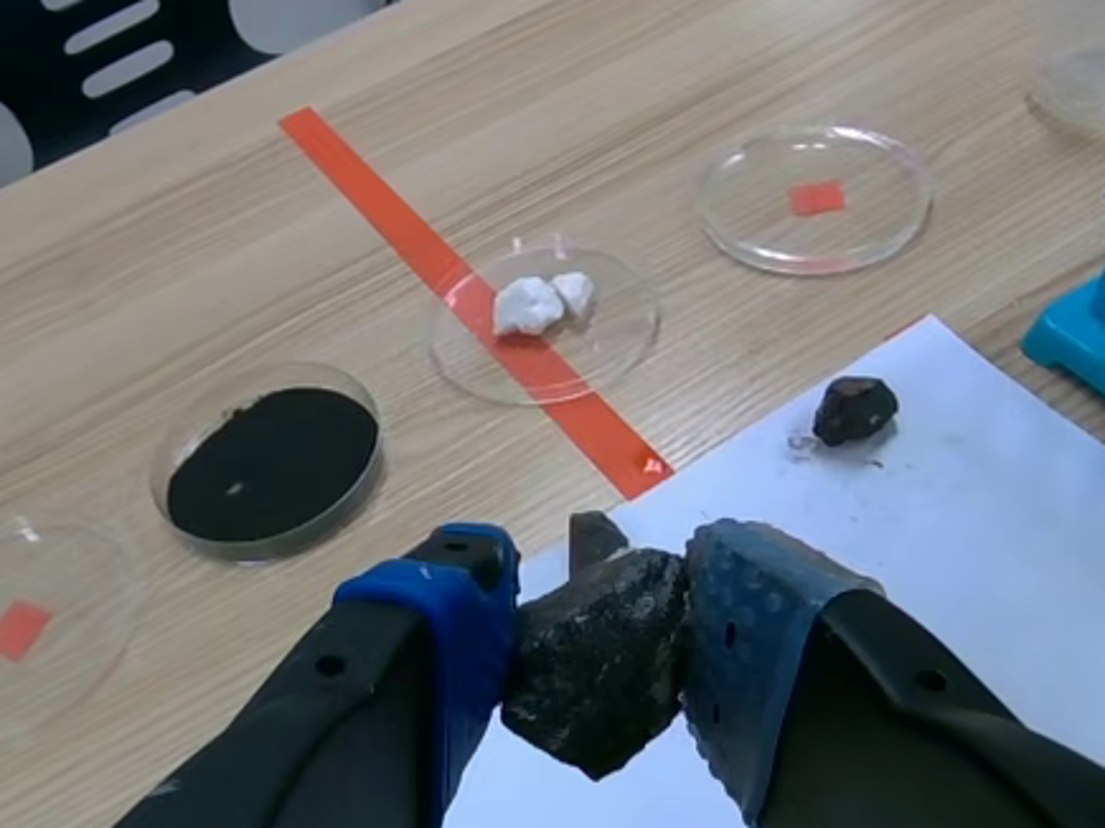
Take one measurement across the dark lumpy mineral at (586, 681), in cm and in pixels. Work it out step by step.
Real size: about 3.3 cm
Endpoints: (546, 753), (661, 552)
Size in the image = sqrt((661 - 546)^2 + (753 - 552)^2) = 232 px
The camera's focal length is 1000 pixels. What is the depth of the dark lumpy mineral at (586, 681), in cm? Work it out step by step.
Distance = focal length * real size / size in the image = 1000 * 3.3 / 232 = 14.2 cm
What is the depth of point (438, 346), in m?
0.407
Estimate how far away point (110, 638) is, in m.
0.351
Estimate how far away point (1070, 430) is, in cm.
32.8
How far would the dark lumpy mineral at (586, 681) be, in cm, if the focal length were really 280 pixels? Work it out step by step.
Distance = focal length * real size / size in the image = 280 * 3.3 / 232 = 4.0 cm
